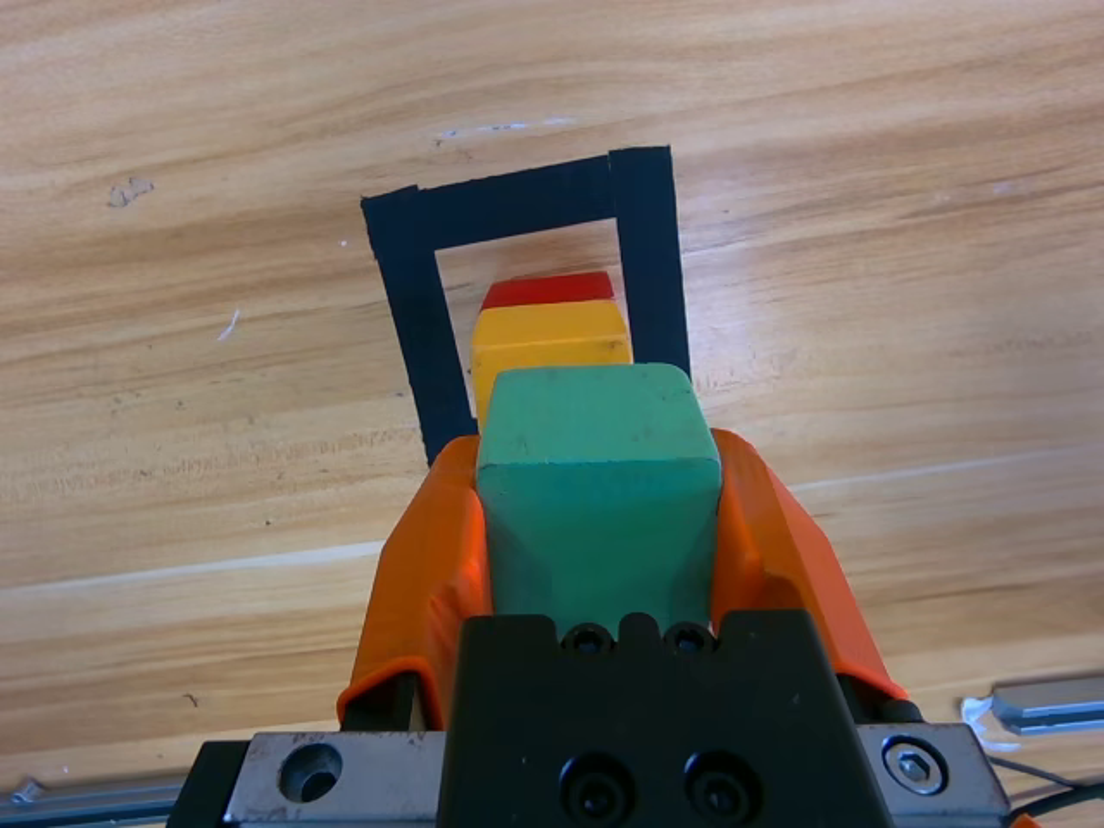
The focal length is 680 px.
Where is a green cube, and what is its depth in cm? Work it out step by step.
Pixel: (599, 471)
Endpoints: (484, 503), (720, 496)
Apparent span = sqrt((720 - 484)^2 + (503 - 496)^2) = 236 px
True span: about 4.0 cm
Depth = focal length * true span / apparent span = 680 * 4.0 / 236 = 11.5 cm
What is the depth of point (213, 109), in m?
0.21
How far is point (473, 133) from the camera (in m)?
0.22
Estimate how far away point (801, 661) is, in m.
0.07
